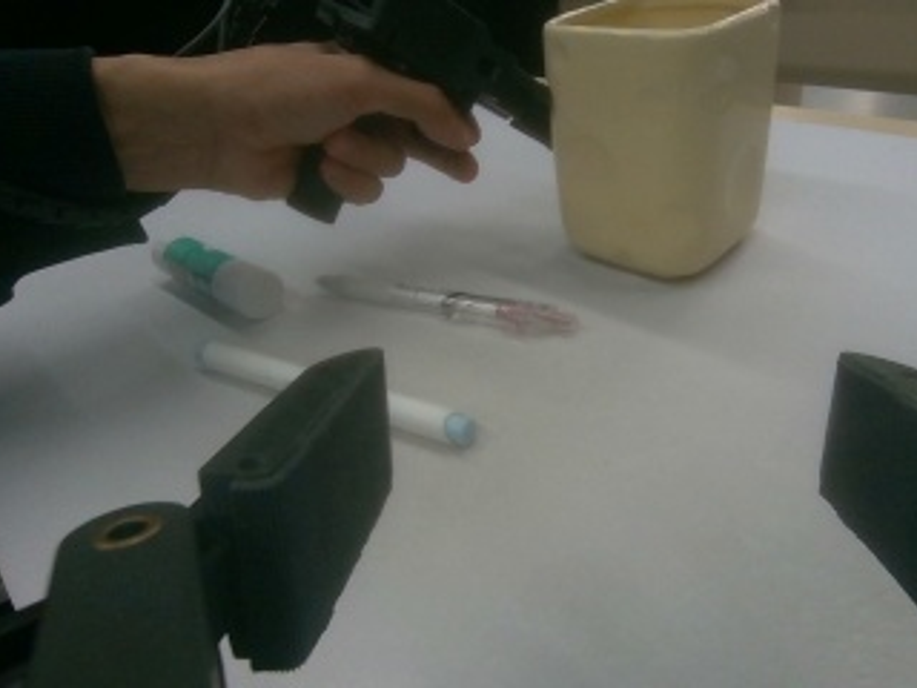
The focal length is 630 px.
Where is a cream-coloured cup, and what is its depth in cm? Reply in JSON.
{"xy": [663, 64], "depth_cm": 23.6}
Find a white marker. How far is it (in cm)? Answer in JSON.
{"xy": [422, 419], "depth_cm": 22.9}
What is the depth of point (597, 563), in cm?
18.3
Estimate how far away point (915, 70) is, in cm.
146.5
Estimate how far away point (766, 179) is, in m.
0.39
